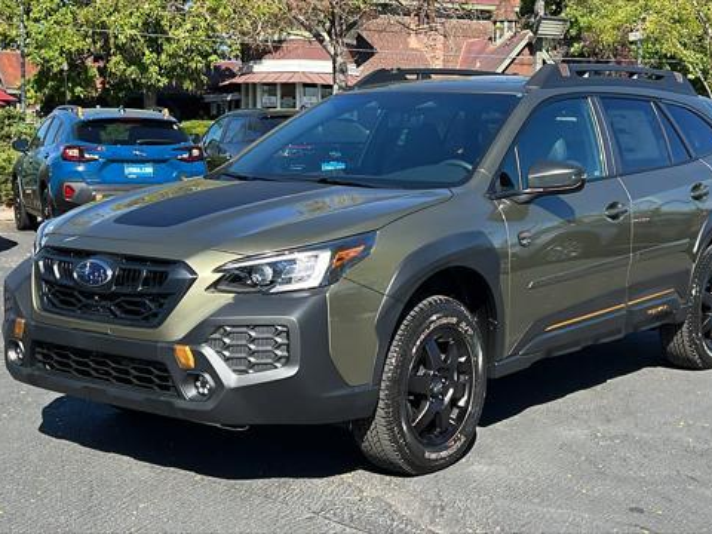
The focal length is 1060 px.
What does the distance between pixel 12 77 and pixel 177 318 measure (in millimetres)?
57995

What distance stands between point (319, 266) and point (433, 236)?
652 mm

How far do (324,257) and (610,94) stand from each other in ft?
8.83

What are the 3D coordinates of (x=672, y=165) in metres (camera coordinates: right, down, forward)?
(1.94, -0.62, 6.45)

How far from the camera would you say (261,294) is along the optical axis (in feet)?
13.6

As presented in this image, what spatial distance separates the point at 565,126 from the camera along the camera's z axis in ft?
18.8

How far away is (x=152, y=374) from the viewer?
4.27m

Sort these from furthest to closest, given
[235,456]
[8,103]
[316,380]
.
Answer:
[8,103], [235,456], [316,380]

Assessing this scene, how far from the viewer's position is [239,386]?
4111 millimetres

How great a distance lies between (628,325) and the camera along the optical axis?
5951mm

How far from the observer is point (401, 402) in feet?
14.7

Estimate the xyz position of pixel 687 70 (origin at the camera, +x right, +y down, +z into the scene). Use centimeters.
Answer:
(1060, -629, 3358)

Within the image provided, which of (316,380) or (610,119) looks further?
(610,119)

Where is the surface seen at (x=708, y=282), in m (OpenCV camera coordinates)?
(2.29, 0.10, 6.83)

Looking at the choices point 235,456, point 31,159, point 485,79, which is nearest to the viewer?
point 235,456

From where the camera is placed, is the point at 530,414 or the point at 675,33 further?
the point at 675,33

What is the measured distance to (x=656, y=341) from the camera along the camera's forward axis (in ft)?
25.7

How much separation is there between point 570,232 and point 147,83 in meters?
40.2

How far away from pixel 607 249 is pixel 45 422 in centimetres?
308

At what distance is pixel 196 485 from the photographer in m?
4.55

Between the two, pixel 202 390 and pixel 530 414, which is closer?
pixel 202 390

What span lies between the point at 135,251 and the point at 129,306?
0.22 m

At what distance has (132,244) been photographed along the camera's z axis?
4355mm
